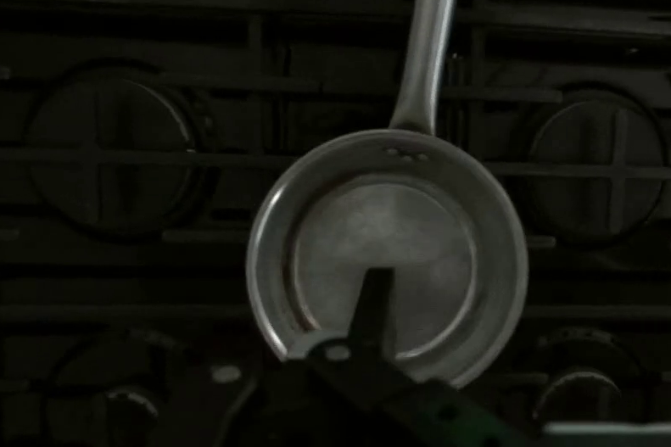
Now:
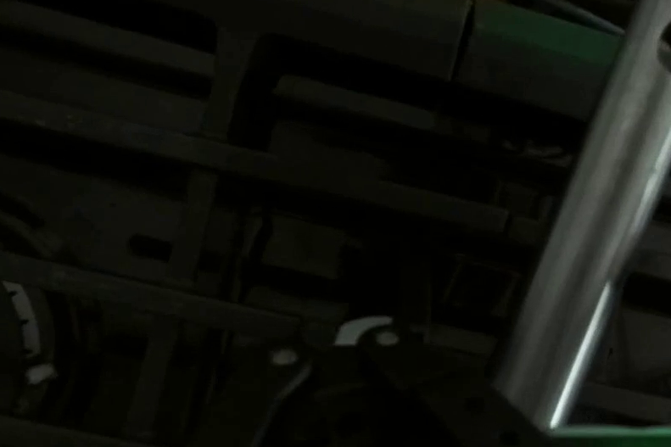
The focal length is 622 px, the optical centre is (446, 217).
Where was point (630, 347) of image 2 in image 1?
[512, 83]
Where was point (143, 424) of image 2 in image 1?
[256, 147]
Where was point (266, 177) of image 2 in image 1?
[285, 10]
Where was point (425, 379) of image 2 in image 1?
on the gripper
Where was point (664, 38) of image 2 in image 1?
out of view
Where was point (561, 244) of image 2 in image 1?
out of view
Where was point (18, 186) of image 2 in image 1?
[150, 56]
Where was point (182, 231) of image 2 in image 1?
[251, 47]
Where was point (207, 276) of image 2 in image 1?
[267, 73]
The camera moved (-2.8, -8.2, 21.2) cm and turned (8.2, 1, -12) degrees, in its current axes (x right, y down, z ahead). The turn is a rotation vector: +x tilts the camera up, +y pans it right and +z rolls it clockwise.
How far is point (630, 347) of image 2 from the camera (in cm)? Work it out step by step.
Match in image 1: (512, 83)
Lens distortion: small
Corrected for the turn = (512, 83) rotated by (-8.2, -1, 12) degrees = (517, 189)
Shift in y = 189 − 347 = -158 px
Pixels from centre = 189 − 217 = -28 px
Depth = (focal length × move down − pixels from centre × move ahead) / shift = (622 × (-8.2) − (-28) × 21.2) / (-158) = (-5100.4 − (-593.6)) / (-158) = -4506.8 / (-158) = 28.5 cm
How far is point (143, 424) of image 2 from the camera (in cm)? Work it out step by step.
Match in image 1: (256, 147)
Lens distortion: small
Corrected for the turn = (256, 147) rotated by (-8.2, -1, 12) degrees = (256, 197)
Shift in y = 197 − 424 = -227 px
Pixels from centre = 197 − 217 = -20 px
Depth = (focal length × move down − pixels from centre × move ahead) / shift = (622 × (-8.2) − (-20) × 21.2) / (-227) = (-5100.4 − (-424)) / (-227) = -4676.4 / (-227) = 20.6 cm
